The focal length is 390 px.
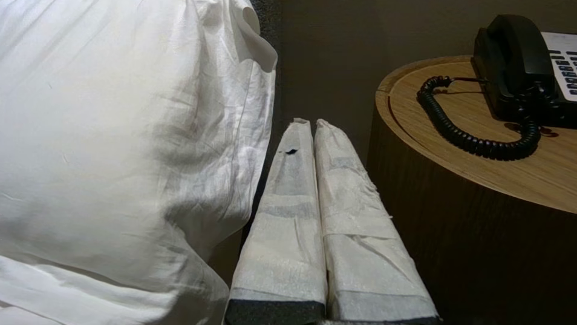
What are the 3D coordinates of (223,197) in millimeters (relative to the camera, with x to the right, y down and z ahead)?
(-60, 33, 366)

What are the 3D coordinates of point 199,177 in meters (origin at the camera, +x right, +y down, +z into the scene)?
(-0.080, 0.014, 0.354)

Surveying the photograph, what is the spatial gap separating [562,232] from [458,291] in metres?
0.13

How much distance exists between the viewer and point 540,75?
446mm

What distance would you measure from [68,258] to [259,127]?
0.24 meters

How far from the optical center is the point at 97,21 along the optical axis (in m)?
0.41

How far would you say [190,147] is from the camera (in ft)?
1.17

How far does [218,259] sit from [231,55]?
233mm

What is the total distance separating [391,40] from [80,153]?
1.985 feet

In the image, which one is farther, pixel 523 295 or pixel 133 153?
pixel 523 295

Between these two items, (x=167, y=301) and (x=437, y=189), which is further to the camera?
(x=437, y=189)

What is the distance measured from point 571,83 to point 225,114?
1.360ft

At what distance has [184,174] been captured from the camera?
0.34 meters

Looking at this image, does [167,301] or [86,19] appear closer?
[167,301]

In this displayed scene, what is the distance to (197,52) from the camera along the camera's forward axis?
404mm

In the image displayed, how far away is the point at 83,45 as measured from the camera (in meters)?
0.38

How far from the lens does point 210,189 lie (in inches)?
13.95

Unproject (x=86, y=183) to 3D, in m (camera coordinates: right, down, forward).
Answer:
(-0.149, 0.015, 0.286)

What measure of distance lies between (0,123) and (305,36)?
54.8 cm

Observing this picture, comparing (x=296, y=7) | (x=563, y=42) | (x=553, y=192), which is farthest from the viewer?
(x=296, y=7)

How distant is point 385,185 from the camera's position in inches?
18.77

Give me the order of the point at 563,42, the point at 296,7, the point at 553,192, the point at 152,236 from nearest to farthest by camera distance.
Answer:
1. the point at 152,236
2. the point at 553,192
3. the point at 563,42
4. the point at 296,7

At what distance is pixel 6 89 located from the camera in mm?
337
